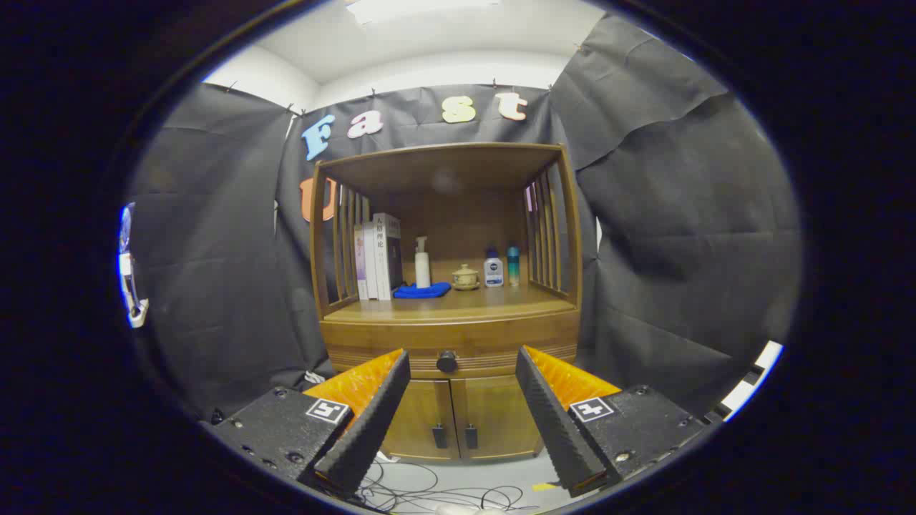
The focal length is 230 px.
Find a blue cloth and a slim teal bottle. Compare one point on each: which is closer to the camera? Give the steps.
Blue cloth: pixel (408, 292), depth ~ 62.6 cm
Slim teal bottle: pixel (513, 249), depth ~ 71.5 cm
Comparison: 62.6 < 71.5
Closer to the camera: blue cloth
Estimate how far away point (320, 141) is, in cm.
101.2
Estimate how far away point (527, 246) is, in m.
0.740
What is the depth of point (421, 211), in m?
0.743
